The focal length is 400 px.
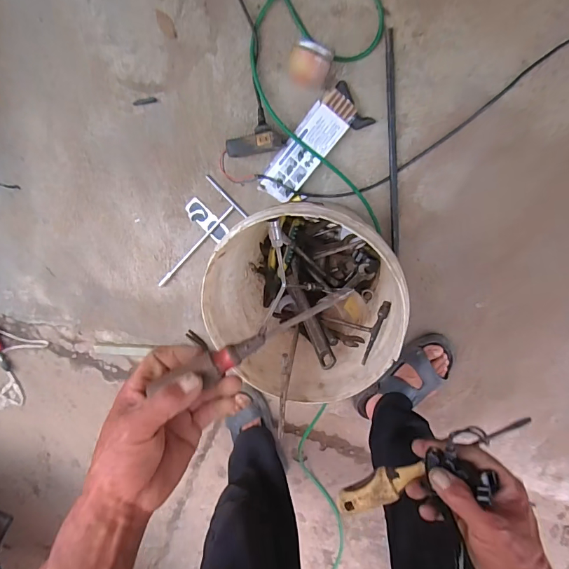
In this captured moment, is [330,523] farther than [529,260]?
Yes

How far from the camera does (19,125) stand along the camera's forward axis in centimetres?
98.4

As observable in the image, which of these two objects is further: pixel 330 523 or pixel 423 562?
pixel 330 523

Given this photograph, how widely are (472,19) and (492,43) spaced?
61mm

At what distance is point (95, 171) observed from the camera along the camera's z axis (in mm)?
979

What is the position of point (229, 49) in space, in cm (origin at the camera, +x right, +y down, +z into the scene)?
(-11.8, -50.5, 86.8)

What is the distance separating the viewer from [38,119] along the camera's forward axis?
0.966 m

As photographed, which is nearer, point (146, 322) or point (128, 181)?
point (128, 181)

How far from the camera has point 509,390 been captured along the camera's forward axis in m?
1.005

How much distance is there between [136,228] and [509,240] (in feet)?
2.885

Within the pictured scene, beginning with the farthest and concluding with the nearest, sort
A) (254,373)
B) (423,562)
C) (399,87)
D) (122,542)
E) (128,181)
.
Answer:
(128,181) → (399,87) → (254,373) → (423,562) → (122,542)

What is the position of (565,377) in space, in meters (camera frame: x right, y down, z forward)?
(0.678, 0.224, 0.973)

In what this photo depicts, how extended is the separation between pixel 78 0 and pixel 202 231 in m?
0.567

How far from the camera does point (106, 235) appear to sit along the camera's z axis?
1.017 metres

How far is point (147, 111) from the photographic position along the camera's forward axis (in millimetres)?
932

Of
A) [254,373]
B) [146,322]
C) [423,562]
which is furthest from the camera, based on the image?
[146,322]

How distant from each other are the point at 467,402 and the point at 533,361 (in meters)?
0.187

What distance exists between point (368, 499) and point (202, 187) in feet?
2.467

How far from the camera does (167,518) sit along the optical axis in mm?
1193

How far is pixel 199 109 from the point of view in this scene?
2.999ft

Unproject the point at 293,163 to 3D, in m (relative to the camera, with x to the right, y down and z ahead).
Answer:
(0.021, -0.263, 0.880)

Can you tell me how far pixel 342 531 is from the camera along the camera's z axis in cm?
115.6

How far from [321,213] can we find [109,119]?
655mm
